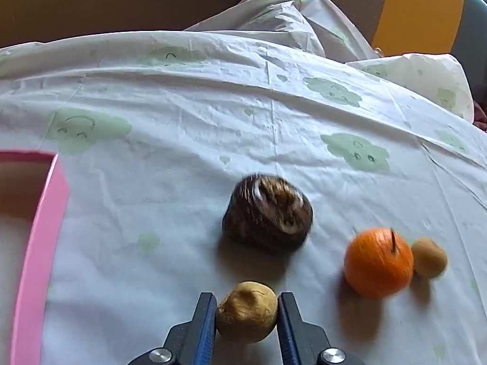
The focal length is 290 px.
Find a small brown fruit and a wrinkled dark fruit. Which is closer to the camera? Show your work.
Small brown fruit: pixel (245, 316), depth ≈ 10.5 cm
Wrinkled dark fruit: pixel (269, 215), depth ≈ 13.9 cm
Depths: 10.5 < 13.9
Closer to the camera: small brown fruit
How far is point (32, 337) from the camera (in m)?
0.087
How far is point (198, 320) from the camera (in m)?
0.098
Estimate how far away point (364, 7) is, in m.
0.679
